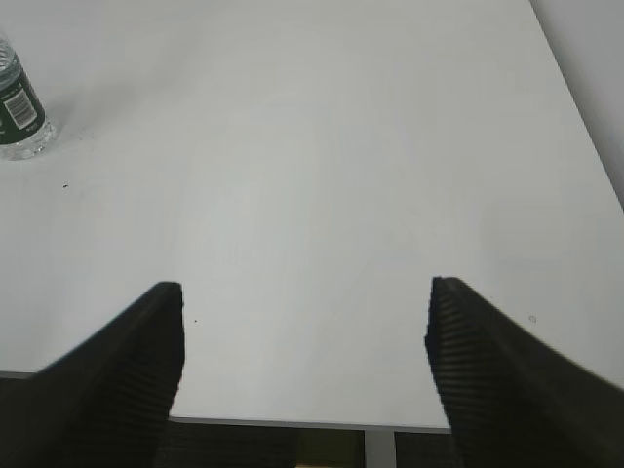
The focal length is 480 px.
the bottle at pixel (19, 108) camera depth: 0.404 m
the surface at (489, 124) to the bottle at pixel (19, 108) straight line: 0.450 m
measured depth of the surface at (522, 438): 0.075 m
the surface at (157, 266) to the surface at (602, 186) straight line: 0.423 m
